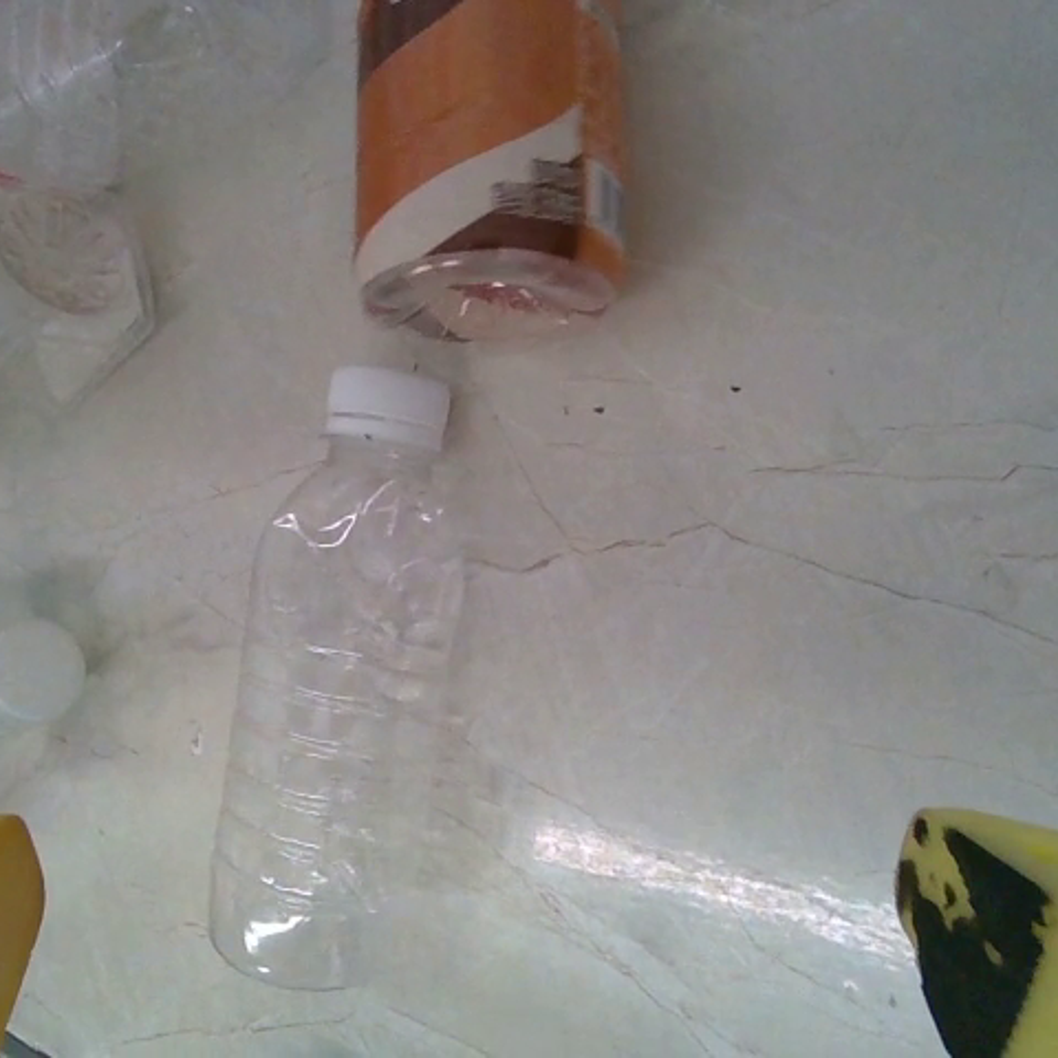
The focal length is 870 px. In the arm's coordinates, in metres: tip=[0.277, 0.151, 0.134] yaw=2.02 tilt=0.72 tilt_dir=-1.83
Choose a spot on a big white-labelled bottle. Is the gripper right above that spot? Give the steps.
Big white-labelled bottle: at (69, 93)
Spot straight below the gripper: (768, 675)
Error right in the picture ≈ -0.186 m
Error up in the picture ≈ 0.164 m
Picture right, in the arm's axes = (cos(yaw), sin(yaw)) = (cos(2.02), sin(2.02)) = (-0.434, 0.901)
Picture up, in the arm's axes = (-sin(yaw), cos(yaw)) = (-0.901, -0.434)
Move = error right × picture right + error up × picture up = -0.186 × (-0.434, 0.901) + 0.164 × (-0.901, -0.434) = (-0.067, -0.239) m
Goal = tip + move = (0.277, 0.151) + (-0.067, -0.239) = (0.210, -0.088) m
Distance to move = √((-0.067)² + (-0.239)²) = 0.248 m
Lined up (within 0.02 m)? 0.248 ≥ 0.02, so no
